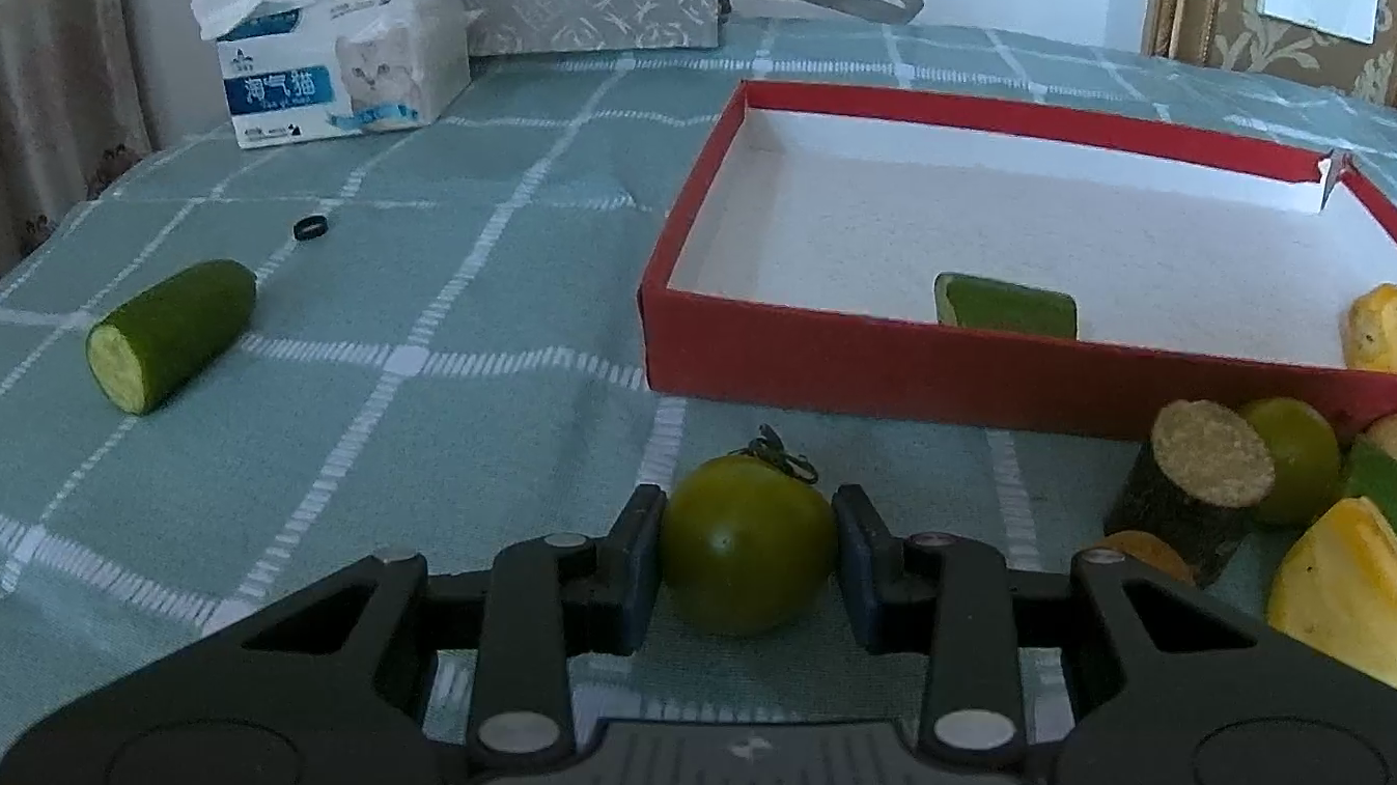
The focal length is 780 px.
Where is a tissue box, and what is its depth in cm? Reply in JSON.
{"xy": [342, 62], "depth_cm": 36.5}
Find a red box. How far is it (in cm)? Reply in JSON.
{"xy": [1067, 369], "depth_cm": 18.9}
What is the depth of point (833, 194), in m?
0.324
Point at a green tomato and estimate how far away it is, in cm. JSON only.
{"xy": [748, 541], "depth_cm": 12.9}
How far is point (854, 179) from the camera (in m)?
0.334
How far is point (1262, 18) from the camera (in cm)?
64.6
